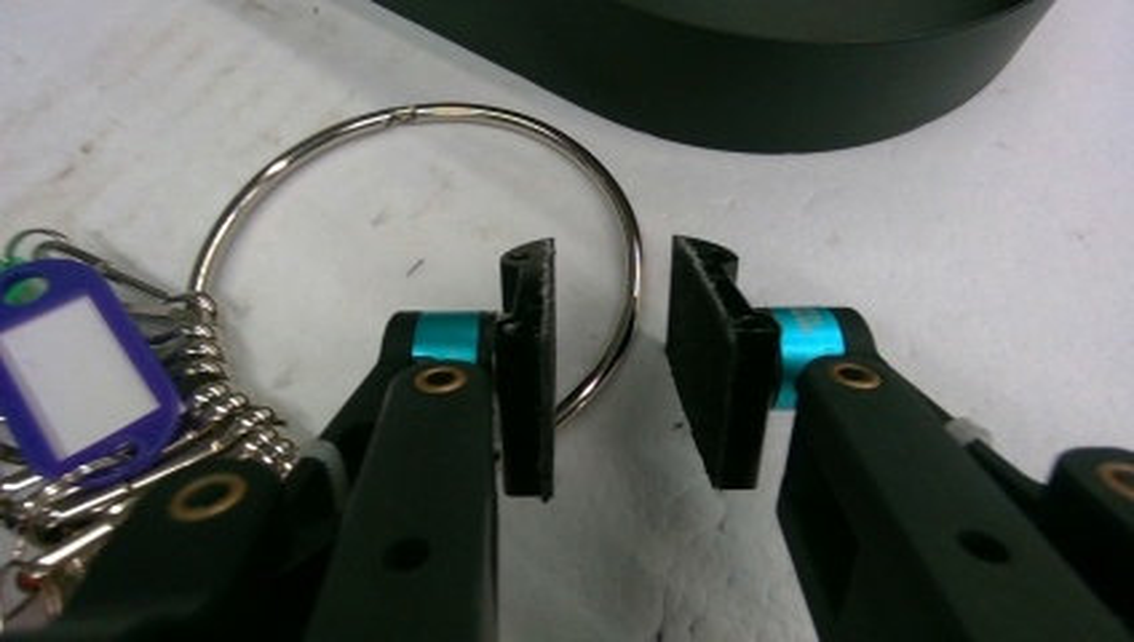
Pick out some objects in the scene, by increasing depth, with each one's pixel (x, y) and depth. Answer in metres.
1. purple key tag: [81, 383], 0.095 m
2. black pan: [750, 76], 0.109 m

